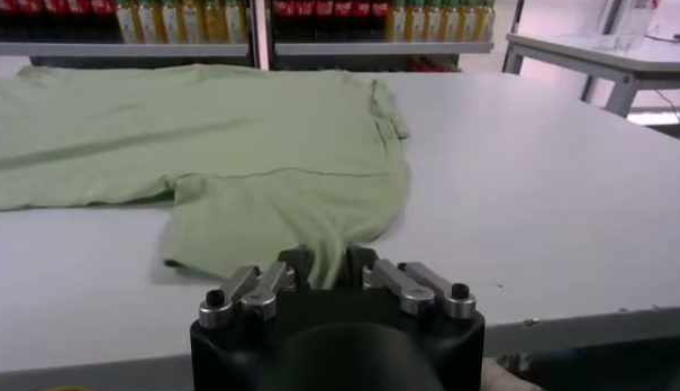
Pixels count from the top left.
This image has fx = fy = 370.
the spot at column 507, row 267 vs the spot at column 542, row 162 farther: spot at column 542, row 162
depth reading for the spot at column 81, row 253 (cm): 27.0
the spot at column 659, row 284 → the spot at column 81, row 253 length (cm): 42.1
